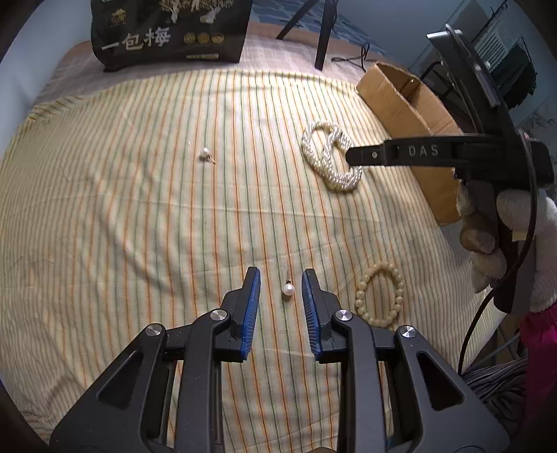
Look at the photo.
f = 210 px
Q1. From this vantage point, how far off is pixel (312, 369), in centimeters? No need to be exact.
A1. It's 14 cm away.

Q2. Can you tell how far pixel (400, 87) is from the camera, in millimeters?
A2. 310 mm or so.

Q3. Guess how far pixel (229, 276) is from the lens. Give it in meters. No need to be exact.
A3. It's roughly 0.15 m from the lens.

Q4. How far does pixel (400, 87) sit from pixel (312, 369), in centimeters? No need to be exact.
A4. The distance is about 46 cm.

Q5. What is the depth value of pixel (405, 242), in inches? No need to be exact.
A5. About 8 in from the camera.

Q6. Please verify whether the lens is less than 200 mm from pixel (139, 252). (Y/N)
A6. Y

